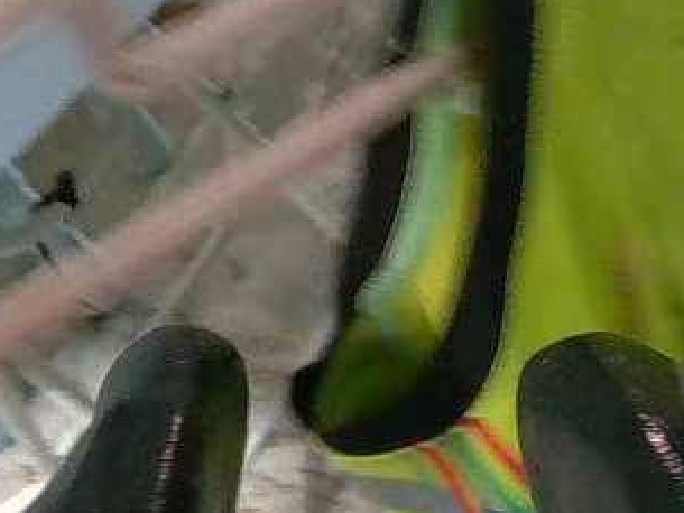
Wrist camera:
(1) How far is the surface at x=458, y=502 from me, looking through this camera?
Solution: 33.3 cm.
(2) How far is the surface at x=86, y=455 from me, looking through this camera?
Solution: 7.3 cm.
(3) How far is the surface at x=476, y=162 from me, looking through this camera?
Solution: 26.6 cm.
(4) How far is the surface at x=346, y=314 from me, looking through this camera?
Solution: 31.9 cm.
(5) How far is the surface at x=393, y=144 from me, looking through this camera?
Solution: 28.4 cm.
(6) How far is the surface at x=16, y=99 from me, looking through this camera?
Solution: 30.7 cm.
